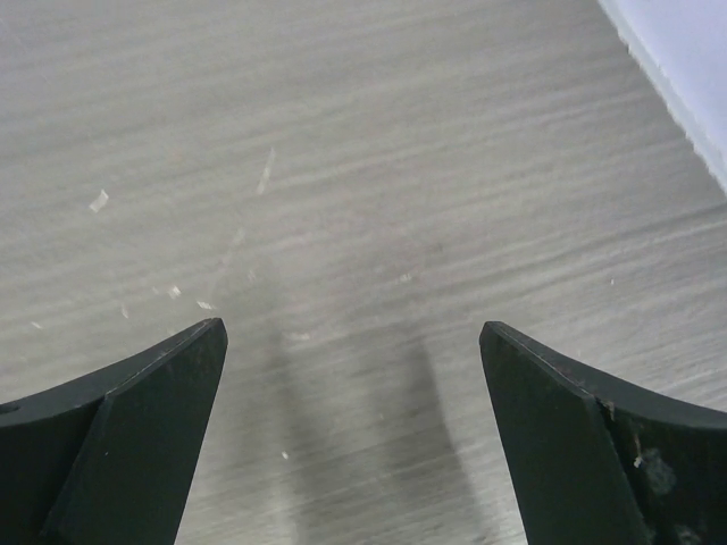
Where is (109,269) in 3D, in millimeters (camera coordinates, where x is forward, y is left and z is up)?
(231, 129, 4)

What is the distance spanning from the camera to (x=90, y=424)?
0.251 ft

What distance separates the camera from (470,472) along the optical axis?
19.3 cm

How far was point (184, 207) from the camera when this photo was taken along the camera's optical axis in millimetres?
244

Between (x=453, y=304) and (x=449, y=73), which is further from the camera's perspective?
(x=449, y=73)

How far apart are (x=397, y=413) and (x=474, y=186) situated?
12.9cm

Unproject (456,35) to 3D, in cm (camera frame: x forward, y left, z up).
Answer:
(28.7, -6.4, 15.7)

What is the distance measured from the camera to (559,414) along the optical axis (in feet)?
0.305

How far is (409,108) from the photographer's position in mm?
266

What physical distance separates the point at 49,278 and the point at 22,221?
4.1 centimetres

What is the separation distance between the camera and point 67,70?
0.281 m

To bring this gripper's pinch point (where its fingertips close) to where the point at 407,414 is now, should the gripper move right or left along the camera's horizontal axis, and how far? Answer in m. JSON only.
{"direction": "right", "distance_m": 0.025}

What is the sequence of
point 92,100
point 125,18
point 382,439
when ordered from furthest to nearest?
point 125,18
point 92,100
point 382,439

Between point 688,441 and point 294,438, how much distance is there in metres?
0.167

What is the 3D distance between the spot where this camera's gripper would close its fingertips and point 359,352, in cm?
6.6

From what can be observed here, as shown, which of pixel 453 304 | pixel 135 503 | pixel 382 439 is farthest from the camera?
pixel 453 304

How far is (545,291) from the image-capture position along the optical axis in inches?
8.77

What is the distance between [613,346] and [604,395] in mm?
151

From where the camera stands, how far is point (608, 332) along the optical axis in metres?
0.215

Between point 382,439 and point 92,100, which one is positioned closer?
point 382,439

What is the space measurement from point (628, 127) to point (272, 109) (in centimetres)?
21.1

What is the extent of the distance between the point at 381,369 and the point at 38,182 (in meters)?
0.220

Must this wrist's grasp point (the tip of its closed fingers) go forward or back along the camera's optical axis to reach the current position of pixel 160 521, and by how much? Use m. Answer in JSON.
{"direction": "back", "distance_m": 0.046}

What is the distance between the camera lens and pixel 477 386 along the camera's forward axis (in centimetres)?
20.6

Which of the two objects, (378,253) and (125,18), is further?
(125,18)

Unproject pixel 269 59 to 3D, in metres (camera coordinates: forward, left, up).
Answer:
(0.282, 0.056, 0.139)

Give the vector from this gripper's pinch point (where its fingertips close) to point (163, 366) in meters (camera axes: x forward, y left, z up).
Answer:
(-0.045, 0.044, -0.003)
